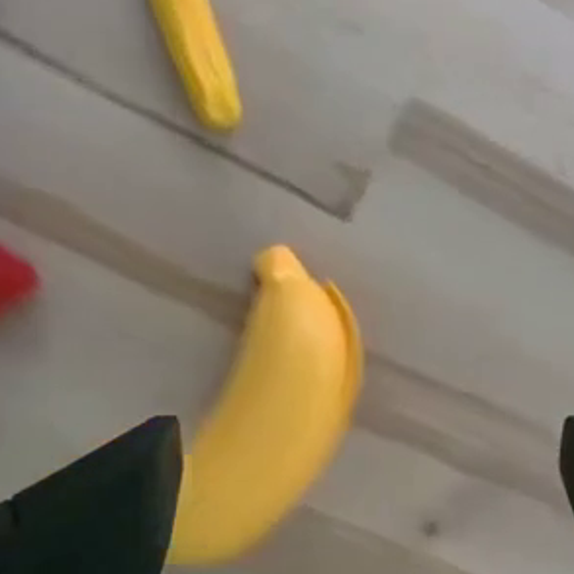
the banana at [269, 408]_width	38 mm
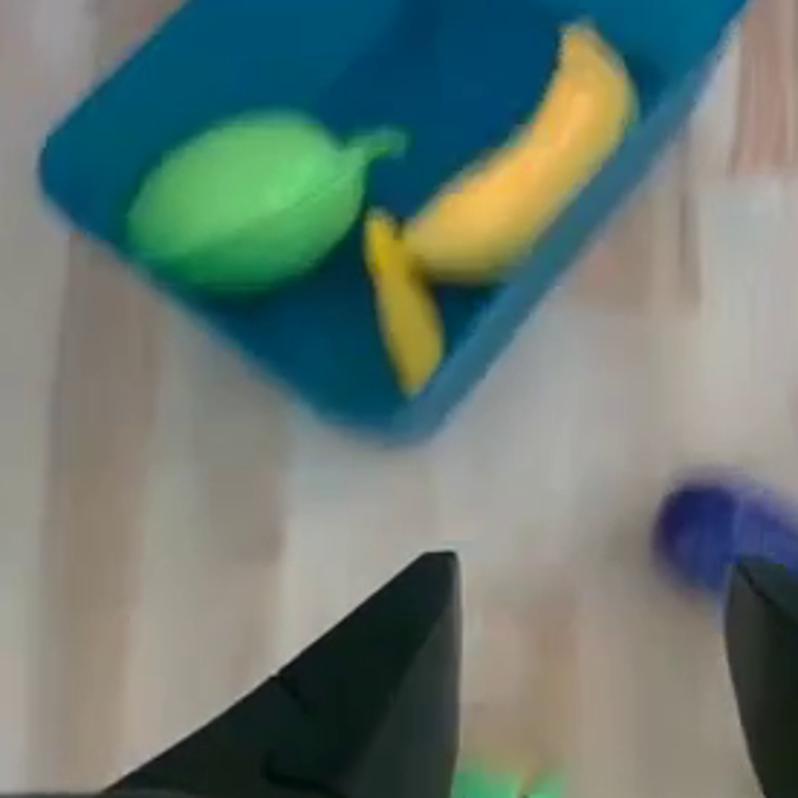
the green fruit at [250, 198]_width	64 mm
